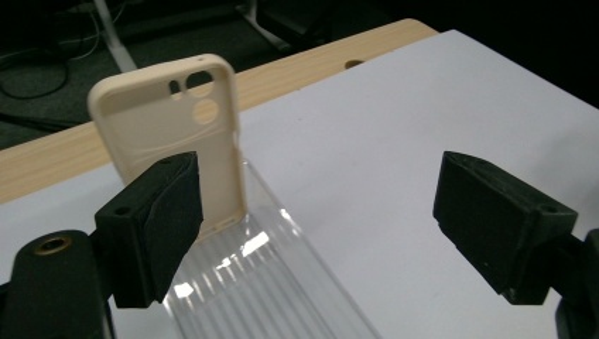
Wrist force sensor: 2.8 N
Query: Need the closer of the spot at <335, 67> and the case seen at <165, 127> to the camera.
Result: case seen at <165, 127>
Query: What's the camera's distance to the tray seen at <267, 290>? Report lengths in cm. Roughly is fine.
Result: 26
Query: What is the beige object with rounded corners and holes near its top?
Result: It is a phone case.
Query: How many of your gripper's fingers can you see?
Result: Two fingers
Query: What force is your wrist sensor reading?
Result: 2.8 N
Query: Let me know the depth of the spot at <307, 302>. Report lengths in cm. Roughly is fine.
Result: 26
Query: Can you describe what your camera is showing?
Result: Two black gripper fingers are open over a table with a white surface, where a beige phone case stands upright by a clear ridged plastic piece.
